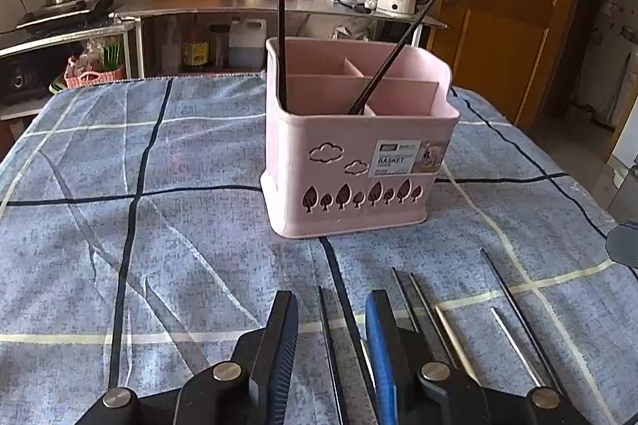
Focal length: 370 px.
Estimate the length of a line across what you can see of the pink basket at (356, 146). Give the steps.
Real span ≈ 17.1 cm
Edges: (356, 231), (364, 41)
Span in the image = √((364 - 356)² + (231 - 41)²) = 190 px
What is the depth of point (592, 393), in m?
0.202
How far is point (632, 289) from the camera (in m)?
0.289
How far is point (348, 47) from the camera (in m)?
0.306
